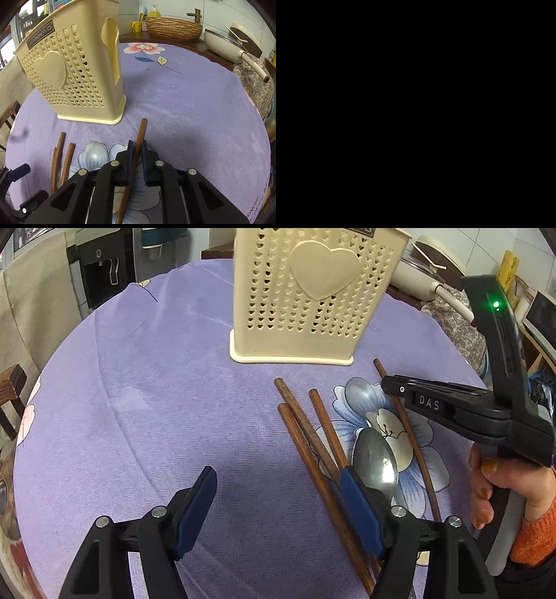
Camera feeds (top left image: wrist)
[request] Looking at this photo, would you say the woven basket at column 172, row 28 is nearer to the camera than the spot at pixel column 196, row 100?
[reply] No
[request] I want to know how far the spot at pixel column 144, row 196 is from the camera. Answer in metres. A rough figure will do.
[reply] 0.09 m or so.
[request] How far does the camera sit from the purple flowered cloth at column 189, row 103 (metres)? A rough figure will do.
[reply] The purple flowered cloth at column 189, row 103 sits about 0.16 m away.
[request] Answer this for the image: the spot at pixel column 55, row 70 closer to the camera than the spot at pixel column 91, row 113?
[reply] Yes
[request] Could you estimate how far the spot at pixel column 108, row 172 is from the camera (metres)? A rough figure will do.
[reply] It's 0.07 m away.
[request] Are the camera and the spot at pixel column 179, row 102 separated by more than 0.35 m?
[reply] No
[request] I'd like the distance from the camera to the spot at pixel column 96, row 86. Answer in metres. A rough figure will do.
[reply] I'd estimate 0.10 m.
[request] How far is it from the purple flowered cloth at column 189, row 103 over to the woven basket at column 172, row 28 (metres)? A rough figure will do.
[reply] Roughly 0.51 m in a straight line.
